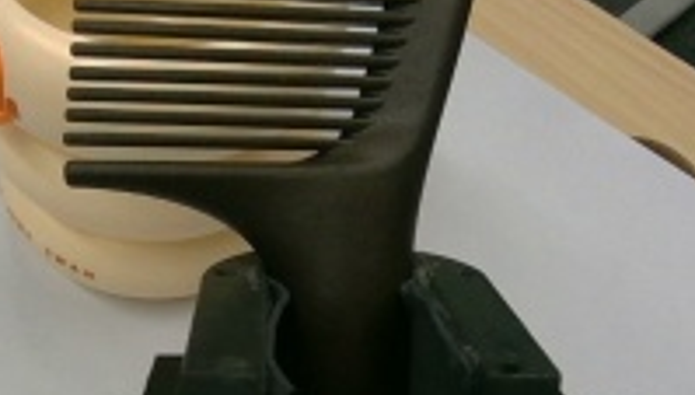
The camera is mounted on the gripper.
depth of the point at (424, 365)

About 8.7cm from the camera.

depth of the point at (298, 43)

About 9.2cm from the camera.

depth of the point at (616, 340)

About 26.3cm from the camera.

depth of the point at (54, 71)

About 16.4cm from the camera.

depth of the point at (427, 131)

About 9.2cm from the camera.

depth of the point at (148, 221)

About 19.9cm from the camera.

